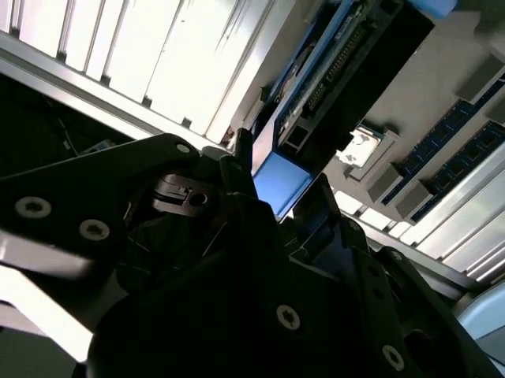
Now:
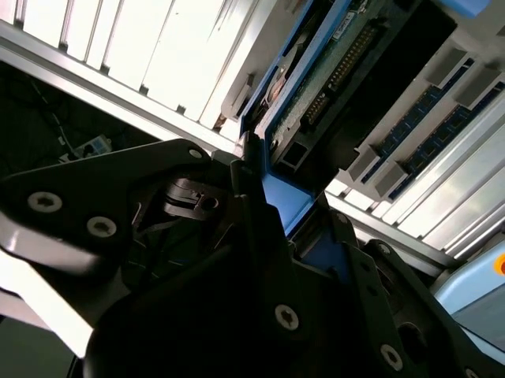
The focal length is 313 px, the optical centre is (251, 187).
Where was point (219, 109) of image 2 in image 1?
[228, 123]
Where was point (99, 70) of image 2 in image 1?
[99, 81]
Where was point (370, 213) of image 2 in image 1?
[387, 233]
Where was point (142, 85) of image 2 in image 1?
[145, 96]
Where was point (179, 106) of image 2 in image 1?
[185, 119]
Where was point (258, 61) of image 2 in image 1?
[271, 73]
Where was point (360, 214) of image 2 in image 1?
[377, 234]
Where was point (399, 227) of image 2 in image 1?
[418, 248]
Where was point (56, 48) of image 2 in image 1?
[54, 58]
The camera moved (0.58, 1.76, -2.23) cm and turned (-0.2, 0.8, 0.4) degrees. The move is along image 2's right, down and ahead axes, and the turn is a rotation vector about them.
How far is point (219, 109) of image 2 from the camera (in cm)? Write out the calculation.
Match in image 1: (228, 123)
Lens distortion: small
Without the rotation = (228, 123) rotated by (0.2, -0.8, -0.4) degrees = (223, 122)
Disparity in y = 122 - 109 = 13 px
Pixels from centre = 122 - 187 = -65 px
Depth = (focal length * move down - pixels from centre * move ahead) / disparity = (313 * 1.76 - (-65) * (-2.23)) / 13 = (550.88 - 144.95) / 13 = 405.93 / 13 = 31.2 cm
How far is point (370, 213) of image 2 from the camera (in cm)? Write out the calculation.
Match in image 1: (387, 233)
Lens distortion: small
Without the rotation = (387, 233) rotated by (0.2, -0.8, -0.4) degrees = (382, 231)
Disparity in y = 231 - 213 = 18 px
Pixels from centre = 231 - 187 = 44 px
Depth = (focal length * move down - pixels from centre * move ahead) / disparity = (313 * 1.76 - 44 * (-2.23)) / 18 = (550.88 - (-98.12)) / 18 = 649 / 18 = 36.1 cm
